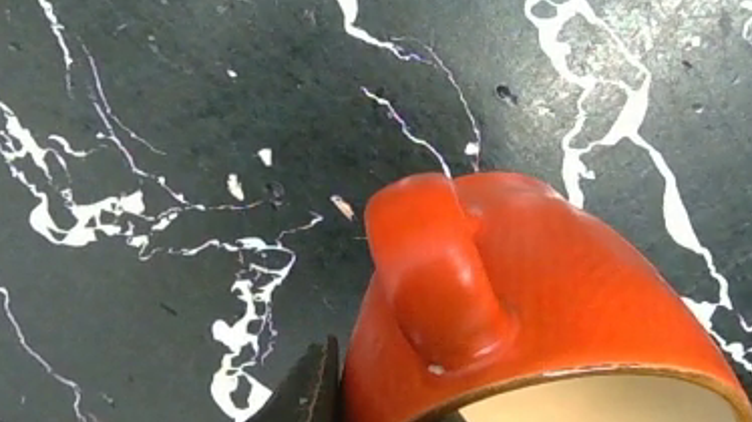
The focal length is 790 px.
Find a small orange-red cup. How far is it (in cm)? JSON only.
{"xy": [511, 314], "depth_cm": 10.2}
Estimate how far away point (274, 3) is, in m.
0.190
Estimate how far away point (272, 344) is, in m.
0.226
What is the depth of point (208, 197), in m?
0.209
